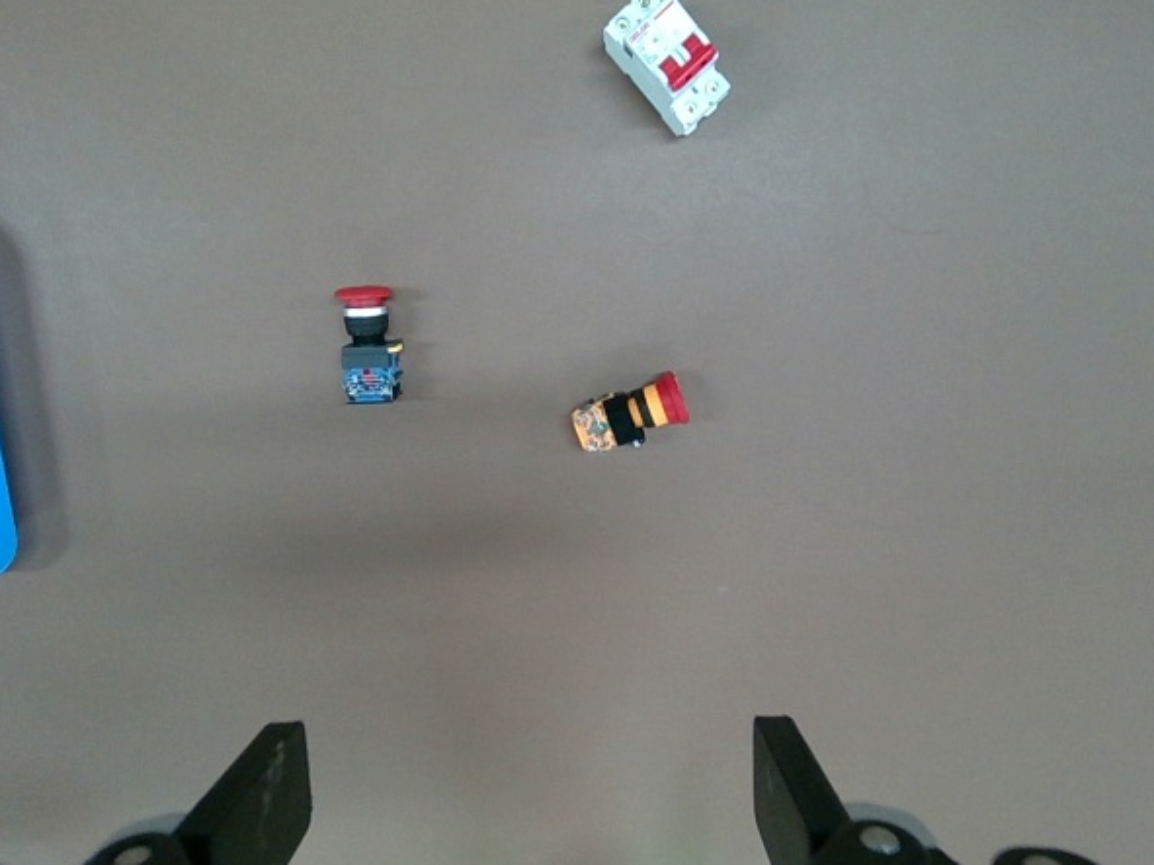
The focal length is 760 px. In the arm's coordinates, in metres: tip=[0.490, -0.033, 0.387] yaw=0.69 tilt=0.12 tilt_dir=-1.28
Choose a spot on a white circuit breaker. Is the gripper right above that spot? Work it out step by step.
White circuit breaker: at (651, 38)
Going straight down, the gripper lands at: (583, 422)
Offset right in the picture ≈ 0.042 m
Offset up in the picture ≈ 0.231 m
Picture right, in the arm's axes = (cos(yaw), sin(yaw)) = (cos(0.69), sin(0.69)) = (0.771, 0.637)
Picture up, in the arm's axes = (-sin(yaw), cos(yaw)) = (-0.637, 0.771)
Move = offset right · picture right + offset up · picture up = 0.042 · (0.771, 0.637) + 0.231 · (-0.637, 0.771) = (-0.115, 0.205) m
Target = tip + move = (0.490, -0.033) + (-0.115, 0.205) = (0.375, 0.172) m
Distance to move = √((-0.115)² + 0.205²) = 0.235 m
Lined up (within 0.02 m)? 0.235 ≥ 0.02, so no
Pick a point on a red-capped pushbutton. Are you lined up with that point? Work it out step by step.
Red-capped pushbutton: at (362, 297)
Going straight down, the gripper lands at: (583, 422)
Offset right in the picture ≈ -0.146 m
Offset up in the picture ≈ 0.087 m
Picture right, in the arm's axes = (cos(yaw), sin(yaw)) = (cos(0.69), sin(0.69)) = (0.771, 0.637)
Picture up, in the arm's axes = (-sin(yaw), cos(yaw)) = (-0.637, 0.771)
Move = offset right · picture right + offset up · picture up = -0.146 · (0.771, 0.637) + 0.087 · (-0.637, 0.771) = (-0.168, -0.026) m
Target = tip + move = (0.490, -0.033) + (-0.168, -0.026) = (0.322, -0.059) m
Distance to move = √((-0.168)² + (-0.026)²) = 0.170 m
Lined up (within 0.02 m)? 0.170 ≥ 0.02, so no
